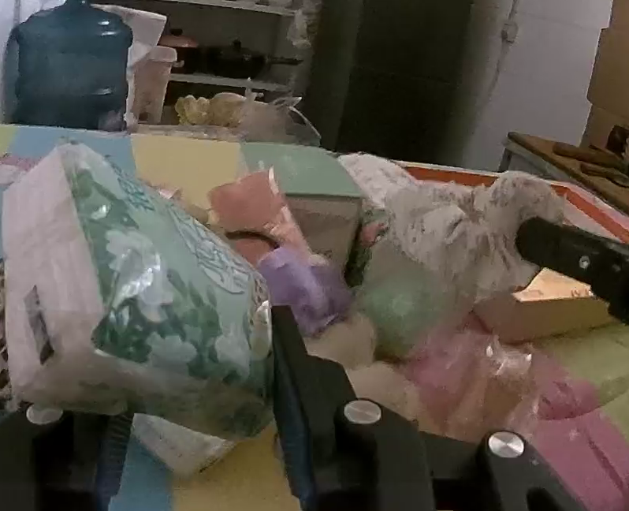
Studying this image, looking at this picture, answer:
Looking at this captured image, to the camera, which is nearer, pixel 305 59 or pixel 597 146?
pixel 597 146

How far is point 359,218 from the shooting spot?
0.985 feet

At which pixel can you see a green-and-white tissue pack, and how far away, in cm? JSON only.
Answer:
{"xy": [132, 299], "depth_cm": 6.7}

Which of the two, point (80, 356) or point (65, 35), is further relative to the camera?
point (65, 35)

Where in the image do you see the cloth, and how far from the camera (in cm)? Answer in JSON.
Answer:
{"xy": [448, 224], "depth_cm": 20.6}

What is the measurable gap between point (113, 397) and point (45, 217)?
3.3 centimetres

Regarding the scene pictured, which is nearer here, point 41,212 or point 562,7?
point 41,212

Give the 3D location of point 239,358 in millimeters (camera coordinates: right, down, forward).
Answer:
(-13, 19, 88)

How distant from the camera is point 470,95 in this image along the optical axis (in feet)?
7.339

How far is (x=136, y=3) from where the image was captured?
1.775 m

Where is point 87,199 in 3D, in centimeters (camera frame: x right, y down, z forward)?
(-3.7, -0.9, 7.3)

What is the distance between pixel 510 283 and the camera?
0.197 m

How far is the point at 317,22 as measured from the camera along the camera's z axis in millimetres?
2184

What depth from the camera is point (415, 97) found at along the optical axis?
2.088 m

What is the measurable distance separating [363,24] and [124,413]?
6.681 feet

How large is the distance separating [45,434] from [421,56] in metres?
2.185

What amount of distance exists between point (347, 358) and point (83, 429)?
5.74 inches

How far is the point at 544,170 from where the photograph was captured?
1254 millimetres

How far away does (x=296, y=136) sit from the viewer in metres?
1.209
